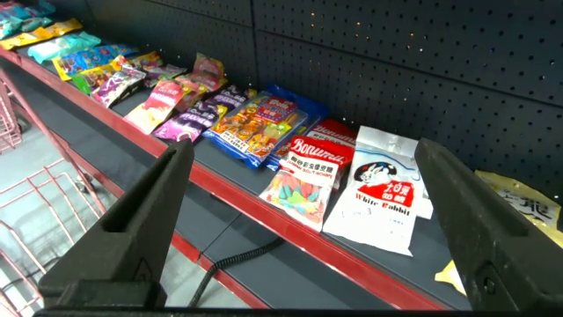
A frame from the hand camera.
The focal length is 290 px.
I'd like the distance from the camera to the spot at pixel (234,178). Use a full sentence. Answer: In camera coordinates, the spot at pixel (234,178) has a depth of 56.5 cm.
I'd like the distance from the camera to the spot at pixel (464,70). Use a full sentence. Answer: In camera coordinates, the spot at pixel (464,70) has a depth of 46.7 cm.
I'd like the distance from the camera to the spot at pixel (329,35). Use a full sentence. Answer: In camera coordinates, the spot at pixel (329,35) has a depth of 57.0 cm.
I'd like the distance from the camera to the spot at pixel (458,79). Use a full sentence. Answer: In camera coordinates, the spot at pixel (458,79) has a depth of 47.9 cm.
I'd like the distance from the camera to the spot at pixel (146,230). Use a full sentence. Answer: In camera coordinates, the spot at pixel (146,230) has a depth of 8.3 cm.
